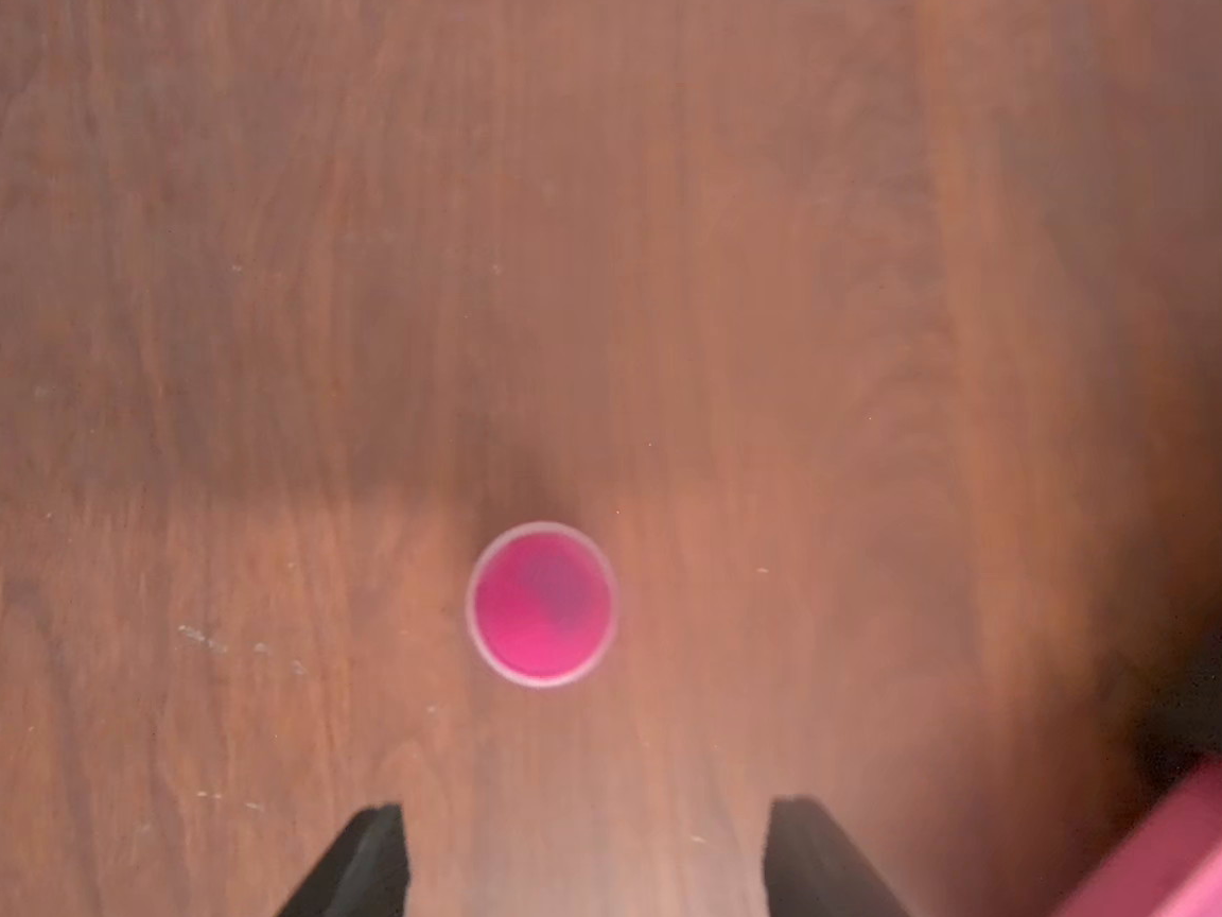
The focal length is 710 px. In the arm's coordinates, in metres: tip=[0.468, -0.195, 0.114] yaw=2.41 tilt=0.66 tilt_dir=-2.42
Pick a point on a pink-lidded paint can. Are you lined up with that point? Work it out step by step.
Pink-lidded paint can: at (542, 606)
Going straight down, the gripper lands at: (563, 685)
Gap right in the image: about -0.006 m
Gap up in the image: about 0.022 m
Image right, in the arm's axes = (cos(yaw), sin(yaw)) = (cos(2.41), sin(2.41)) = (-0.744, 0.668)
Image up, in the arm's axes = (-sin(yaw), cos(yaw)) = (-0.668, -0.744)
Move = gap right * image right + gap up * image up = -0.006 * (-0.744, 0.668) + 0.022 * (-0.668, -0.744) = (-0.010, -0.020) m
New position = tip + move = (0.468, -0.195) + (-0.010, -0.020) = (0.458, -0.215) m
Length of the move = sqrt((-0.010)^2 + (-0.020)^2) = 0.022 m
Lined up (within 0.02 m)? 0.022 >= 0.02, so no
